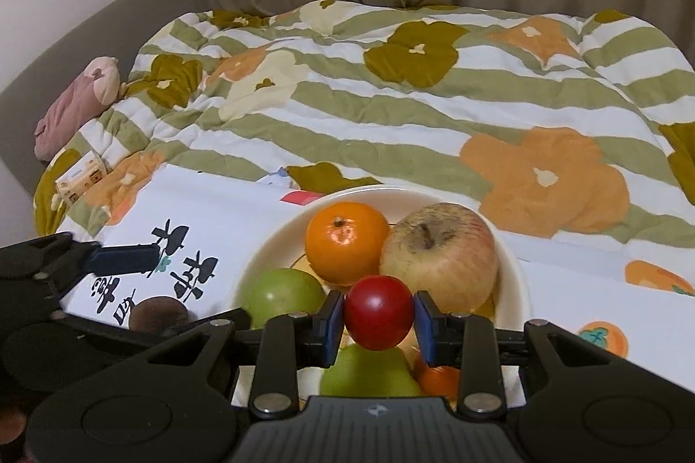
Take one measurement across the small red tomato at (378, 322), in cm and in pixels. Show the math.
Physical span ≈ 3.0 cm
Opposite edges: (378, 275), (378, 351)
Apparent span = 351 − 275 = 76 px
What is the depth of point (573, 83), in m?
0.580
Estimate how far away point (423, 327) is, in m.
0.113
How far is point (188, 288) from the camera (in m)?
0.286
